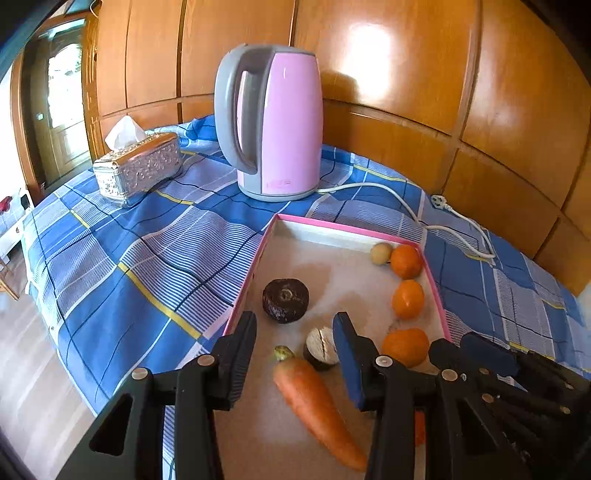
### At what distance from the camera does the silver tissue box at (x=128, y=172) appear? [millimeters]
301

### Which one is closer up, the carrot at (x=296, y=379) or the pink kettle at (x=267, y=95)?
carrot

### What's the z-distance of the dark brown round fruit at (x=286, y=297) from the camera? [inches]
7.4

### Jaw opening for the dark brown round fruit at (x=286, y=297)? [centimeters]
3.9

